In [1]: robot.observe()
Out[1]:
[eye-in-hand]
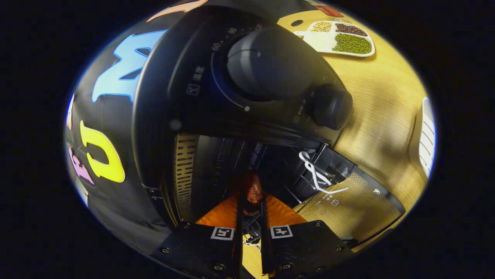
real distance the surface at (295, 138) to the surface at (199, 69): 8.3 cm
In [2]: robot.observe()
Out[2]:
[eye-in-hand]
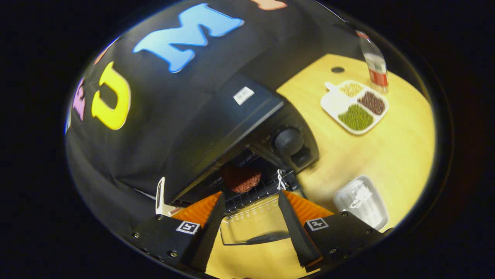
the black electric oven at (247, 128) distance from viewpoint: 13.8 cm
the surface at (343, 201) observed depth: 13.7 cm
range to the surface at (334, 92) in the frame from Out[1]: 6.5 cm
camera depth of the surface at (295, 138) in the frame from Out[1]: 9.3 cm
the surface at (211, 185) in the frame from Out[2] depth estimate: 35.6 cm
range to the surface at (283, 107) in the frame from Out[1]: 6.7 cm
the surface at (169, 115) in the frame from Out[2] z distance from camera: 40.7 cm
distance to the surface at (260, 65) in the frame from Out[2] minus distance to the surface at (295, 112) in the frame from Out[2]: 22.5 cm
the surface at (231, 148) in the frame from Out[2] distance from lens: 14.5 cm
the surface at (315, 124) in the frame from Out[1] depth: 8.9 cm
